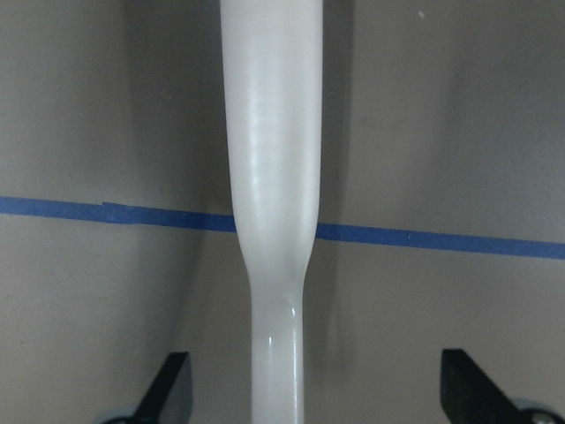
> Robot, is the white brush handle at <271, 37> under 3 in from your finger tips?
no
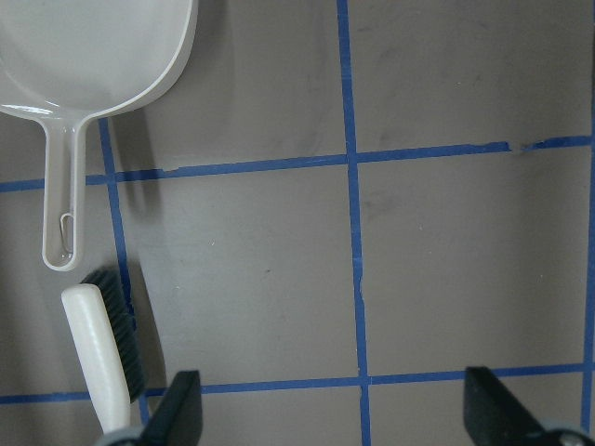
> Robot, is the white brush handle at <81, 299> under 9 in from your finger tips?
no
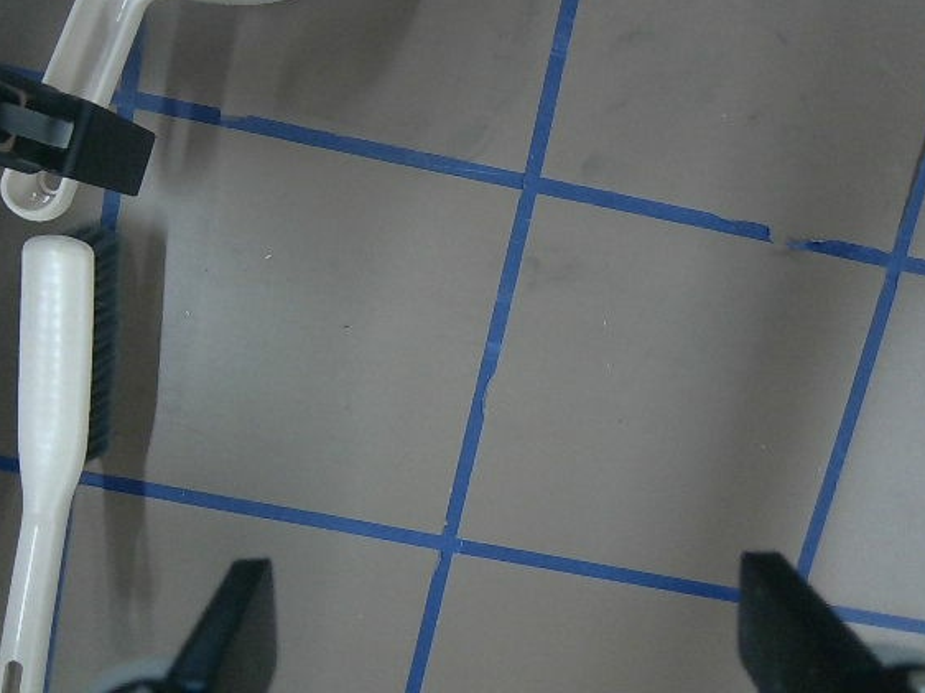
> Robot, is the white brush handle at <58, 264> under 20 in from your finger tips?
yes
